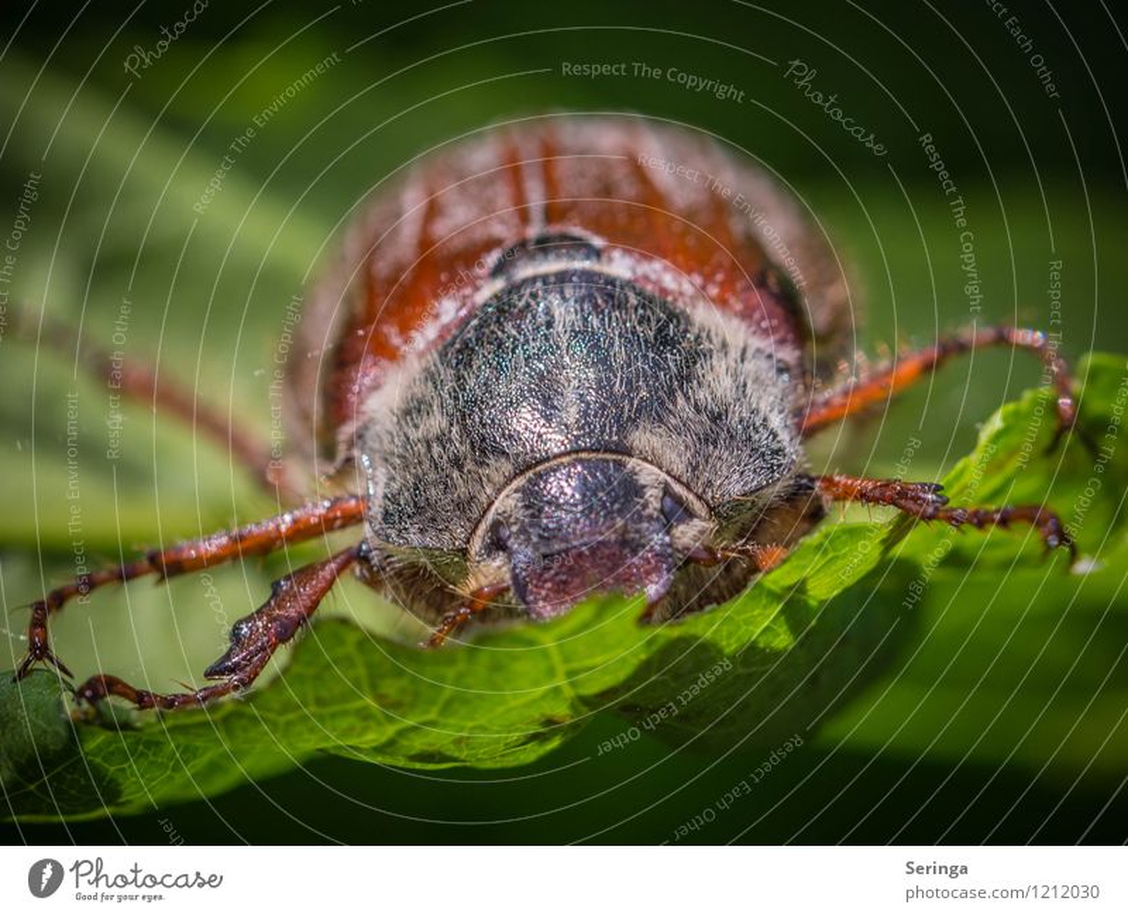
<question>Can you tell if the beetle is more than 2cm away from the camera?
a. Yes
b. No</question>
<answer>a. Yes</answer>
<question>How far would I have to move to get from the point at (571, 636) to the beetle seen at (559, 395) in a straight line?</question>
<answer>0.6cm</answer>
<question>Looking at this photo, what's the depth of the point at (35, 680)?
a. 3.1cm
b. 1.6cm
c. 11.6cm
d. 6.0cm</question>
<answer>a. 3.1cm</answer>
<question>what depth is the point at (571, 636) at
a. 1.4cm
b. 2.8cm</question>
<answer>b. 2.8cm</answer>
